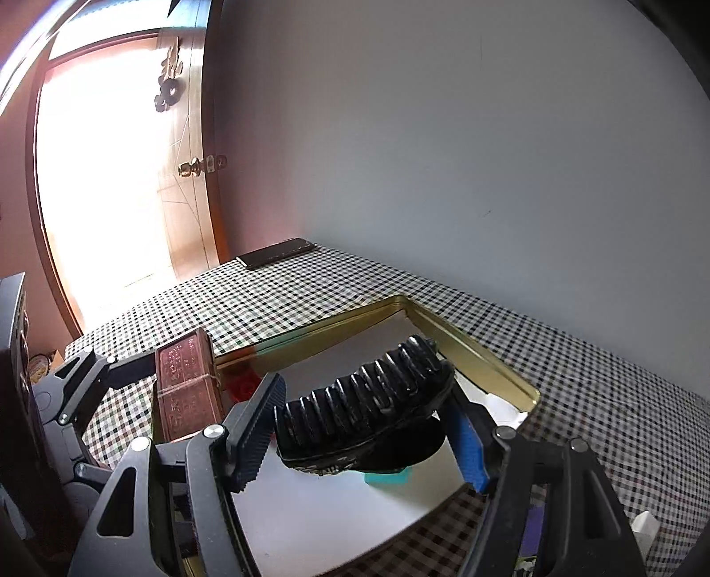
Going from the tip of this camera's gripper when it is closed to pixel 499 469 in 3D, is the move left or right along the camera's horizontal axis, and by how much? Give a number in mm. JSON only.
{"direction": "right", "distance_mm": 38}

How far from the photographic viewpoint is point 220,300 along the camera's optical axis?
397mm

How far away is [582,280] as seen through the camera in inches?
11.97

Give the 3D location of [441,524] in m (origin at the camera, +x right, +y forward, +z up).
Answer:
(0.059, 0.145, -0.156)

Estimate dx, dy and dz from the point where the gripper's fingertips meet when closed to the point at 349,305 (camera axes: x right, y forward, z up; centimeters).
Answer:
(-1.5, 26.1, 3.9)

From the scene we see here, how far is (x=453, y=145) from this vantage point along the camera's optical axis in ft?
1.16

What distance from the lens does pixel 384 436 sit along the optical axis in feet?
0.30

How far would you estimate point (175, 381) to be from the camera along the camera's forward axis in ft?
0.45

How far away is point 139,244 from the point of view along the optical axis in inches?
41.33

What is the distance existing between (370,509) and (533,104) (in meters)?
0.49

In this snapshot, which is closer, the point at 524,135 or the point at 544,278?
the point at 524,135

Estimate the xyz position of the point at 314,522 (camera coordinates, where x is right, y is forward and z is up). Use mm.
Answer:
(-31, 145, -148)

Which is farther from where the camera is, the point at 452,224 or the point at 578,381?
the point at 452,224

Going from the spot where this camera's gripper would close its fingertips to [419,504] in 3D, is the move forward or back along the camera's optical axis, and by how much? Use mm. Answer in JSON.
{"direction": "forward", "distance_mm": 28}

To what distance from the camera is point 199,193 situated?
0.86 m

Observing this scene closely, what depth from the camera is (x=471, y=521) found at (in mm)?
144

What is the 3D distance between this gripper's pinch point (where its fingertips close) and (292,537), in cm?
12.7

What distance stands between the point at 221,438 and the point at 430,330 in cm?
25.4

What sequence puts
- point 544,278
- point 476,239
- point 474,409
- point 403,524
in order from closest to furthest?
point 474,409 → point 403,524 → point 544,278 → point 476,239

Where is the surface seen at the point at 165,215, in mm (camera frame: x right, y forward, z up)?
(-923, 1017, 439)

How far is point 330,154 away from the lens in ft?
1.68

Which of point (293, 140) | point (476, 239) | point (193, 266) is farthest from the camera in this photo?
point (193, 266)

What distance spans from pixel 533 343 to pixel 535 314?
8.0 centimetres

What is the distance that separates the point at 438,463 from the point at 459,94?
0.47 metres

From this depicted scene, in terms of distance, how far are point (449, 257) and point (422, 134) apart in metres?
0.21

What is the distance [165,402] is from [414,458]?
0.14m

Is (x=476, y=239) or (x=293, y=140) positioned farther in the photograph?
(x=293, y=140)
